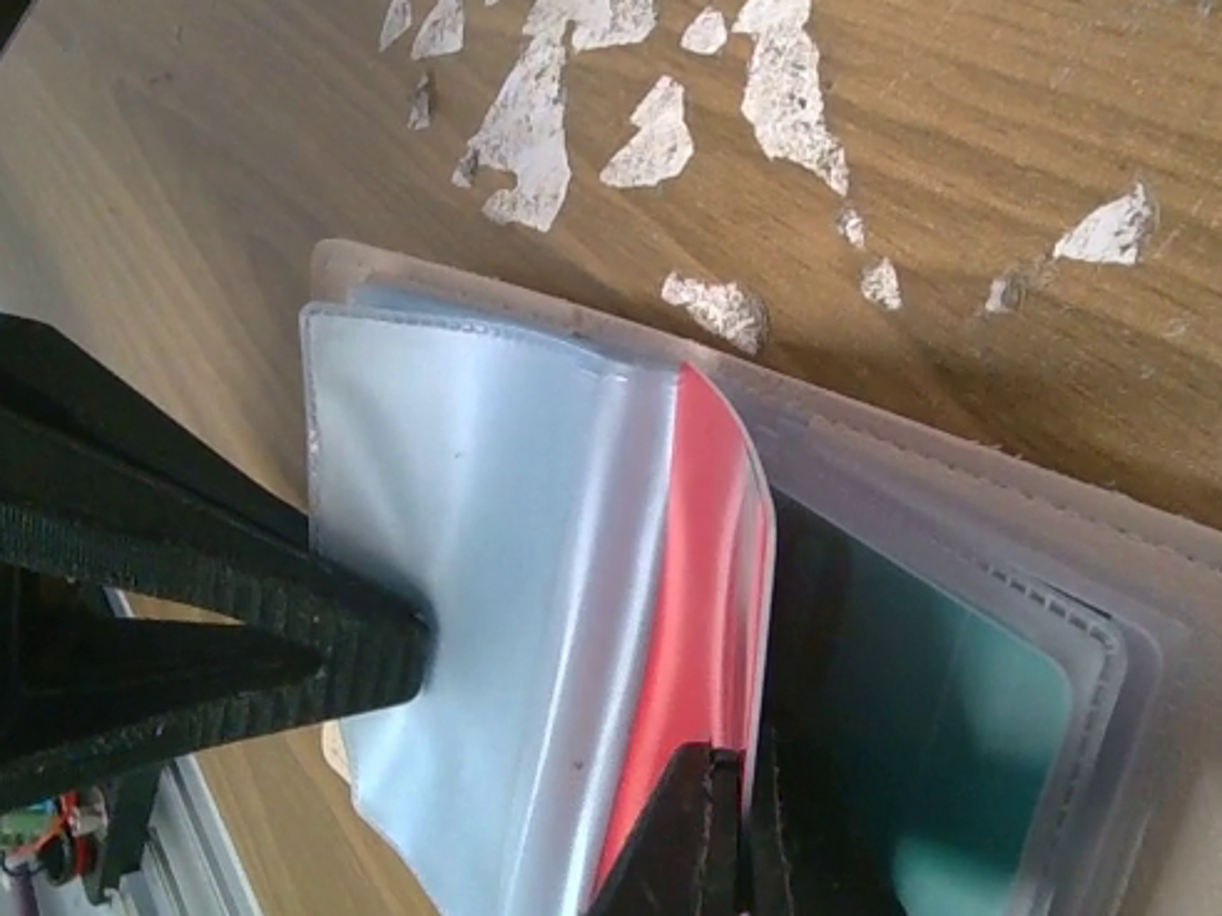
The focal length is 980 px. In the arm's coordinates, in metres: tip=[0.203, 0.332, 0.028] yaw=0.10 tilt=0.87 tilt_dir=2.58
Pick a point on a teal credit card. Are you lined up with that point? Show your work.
Teal credit card: at (939, 713)
Where the gripper would land if lowered straight down: (850, 760)
Offset right in the image ≈ 0.012 m
Offset up in the image ≈ 0.007 m
Image right, in the arm's axes = (cos(yaw), sin(yaw)) = (cos(0.10), sin(0.10)) = (0.995, 0.100)
Image up, in the arm's axes = (-sin(yaw), cos(yaw)) = (-0.100, 0.995)
Move = offset right × image right + offset up × image up = 0.012 × (0.995, 0.100) + 0.007 × (-0.100, 0.995) = (0.011, 0.008) m
New position = tip + move = (0.203, 0.332) + (0.011, 0.008) = (0.214, 0.340) m
Distance to move = √(0.011² + 0.008²) = 0.014 m
Lined up (within 0.02 m)? 0.014 < 0.02, so yes
